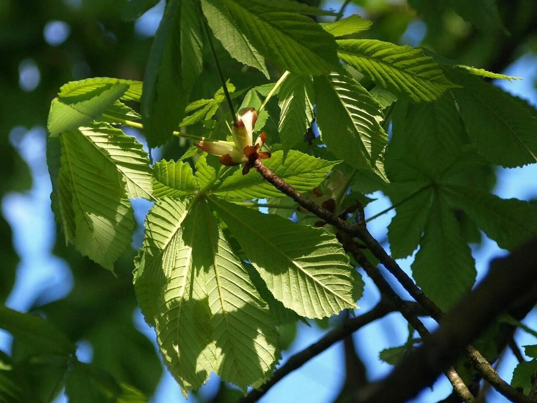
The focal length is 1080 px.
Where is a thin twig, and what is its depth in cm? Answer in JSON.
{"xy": [319, 347], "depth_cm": 73.0}
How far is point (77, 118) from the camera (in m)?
0.529
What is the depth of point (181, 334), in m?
0.562
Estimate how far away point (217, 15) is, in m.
0.533
